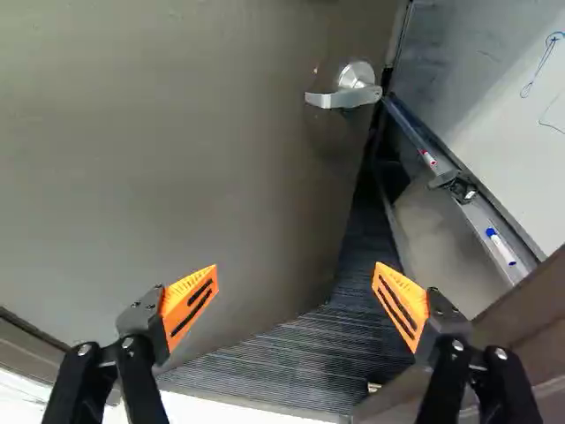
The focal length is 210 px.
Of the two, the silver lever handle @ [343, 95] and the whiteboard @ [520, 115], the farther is the whiteboard.
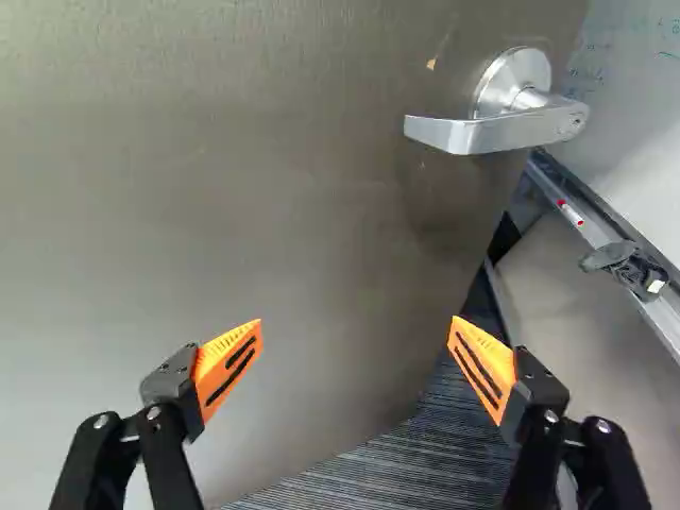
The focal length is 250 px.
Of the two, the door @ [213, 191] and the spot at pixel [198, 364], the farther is the door @ [213, 191].
